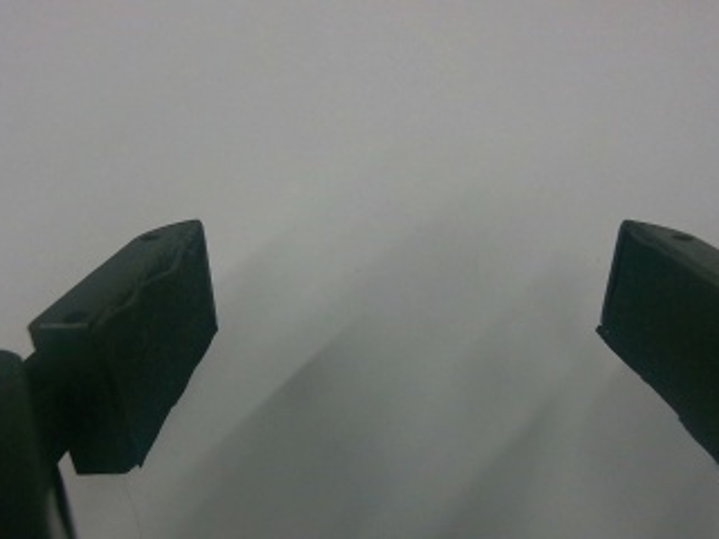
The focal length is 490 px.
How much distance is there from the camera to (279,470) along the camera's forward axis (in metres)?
0.107

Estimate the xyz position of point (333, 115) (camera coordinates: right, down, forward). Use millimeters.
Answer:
(-9, -52, 164)

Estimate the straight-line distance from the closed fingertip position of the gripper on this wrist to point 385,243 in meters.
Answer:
0.029

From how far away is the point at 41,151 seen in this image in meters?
0.165

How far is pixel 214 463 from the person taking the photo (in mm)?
109

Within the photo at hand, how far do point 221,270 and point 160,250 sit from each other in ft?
0.164

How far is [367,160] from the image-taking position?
0.501 feet

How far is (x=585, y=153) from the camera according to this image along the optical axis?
0.486ft

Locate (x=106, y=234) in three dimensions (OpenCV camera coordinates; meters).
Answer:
(-0.074, -0.010, 0.144)

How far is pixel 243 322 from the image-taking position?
0.127 meters

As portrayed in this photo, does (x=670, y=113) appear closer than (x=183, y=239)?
No

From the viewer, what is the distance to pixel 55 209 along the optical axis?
5.95 inches

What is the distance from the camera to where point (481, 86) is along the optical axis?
167 mm

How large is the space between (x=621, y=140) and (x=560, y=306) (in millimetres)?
65

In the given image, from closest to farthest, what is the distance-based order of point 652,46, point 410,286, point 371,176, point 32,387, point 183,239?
point 32,387, point 183,239, point 410,286, point 371,176, point 652,46

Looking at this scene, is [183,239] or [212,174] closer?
[183,239]

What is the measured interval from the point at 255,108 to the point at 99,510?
0.413ft

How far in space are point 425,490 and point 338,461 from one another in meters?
0.020

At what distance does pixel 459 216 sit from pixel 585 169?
4.3 cm

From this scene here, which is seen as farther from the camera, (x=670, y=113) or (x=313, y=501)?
(x=670, y=113)

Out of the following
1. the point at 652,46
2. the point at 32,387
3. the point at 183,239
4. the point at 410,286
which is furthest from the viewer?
the point at 652,46

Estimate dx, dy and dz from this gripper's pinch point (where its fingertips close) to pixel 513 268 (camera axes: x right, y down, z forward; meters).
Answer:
(0.032, 0.004, 0.022)

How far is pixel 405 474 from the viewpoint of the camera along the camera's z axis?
0.344ft

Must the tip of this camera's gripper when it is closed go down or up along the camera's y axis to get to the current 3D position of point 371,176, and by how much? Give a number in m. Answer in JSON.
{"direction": "up", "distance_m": 0.024}

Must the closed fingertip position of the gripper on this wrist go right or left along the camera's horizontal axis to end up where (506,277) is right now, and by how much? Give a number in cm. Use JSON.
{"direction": "right", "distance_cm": 3.0}

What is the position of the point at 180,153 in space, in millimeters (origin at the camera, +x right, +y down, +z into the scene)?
(-58, -38, 160)

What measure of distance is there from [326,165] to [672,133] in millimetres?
110
